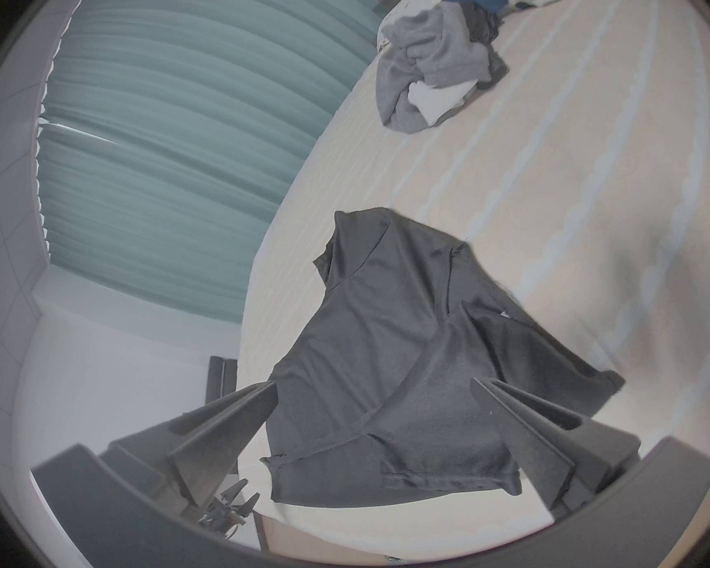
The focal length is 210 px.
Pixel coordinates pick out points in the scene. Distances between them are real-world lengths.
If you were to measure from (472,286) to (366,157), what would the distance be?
0.394 metres

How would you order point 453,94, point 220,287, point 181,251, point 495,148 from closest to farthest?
point 495,148 → point 453,94 → point 181,251 → point 220,287

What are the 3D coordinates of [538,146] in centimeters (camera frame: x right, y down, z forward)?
(17.9, -13.5, 14.0)

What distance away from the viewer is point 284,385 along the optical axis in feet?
1.427

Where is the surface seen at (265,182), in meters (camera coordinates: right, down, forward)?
(-0.656, -0.726, 1.396)

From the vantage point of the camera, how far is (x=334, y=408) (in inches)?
11.14

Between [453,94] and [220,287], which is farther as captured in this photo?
[220,287]

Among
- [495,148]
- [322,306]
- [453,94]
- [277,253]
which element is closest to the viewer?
[495,148]

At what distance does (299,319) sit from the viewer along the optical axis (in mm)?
478

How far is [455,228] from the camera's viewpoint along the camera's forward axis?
209 millimetres

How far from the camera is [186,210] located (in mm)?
1350

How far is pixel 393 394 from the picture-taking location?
0.681 feet

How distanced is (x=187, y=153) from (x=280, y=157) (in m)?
0.666

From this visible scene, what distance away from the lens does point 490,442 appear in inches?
4.78

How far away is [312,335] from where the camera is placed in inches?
15.38

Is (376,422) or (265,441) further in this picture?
(265,441)

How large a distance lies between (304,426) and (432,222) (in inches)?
15.11

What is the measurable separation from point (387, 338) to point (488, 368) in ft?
0.391

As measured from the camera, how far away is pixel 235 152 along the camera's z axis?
3.873 ft

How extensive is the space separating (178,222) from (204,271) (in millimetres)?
545

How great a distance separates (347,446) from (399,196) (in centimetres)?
35.8

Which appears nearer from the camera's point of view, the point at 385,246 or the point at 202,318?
the point at 385,246

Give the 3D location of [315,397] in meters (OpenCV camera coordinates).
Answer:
(-0.066, 0.188, 0.327)
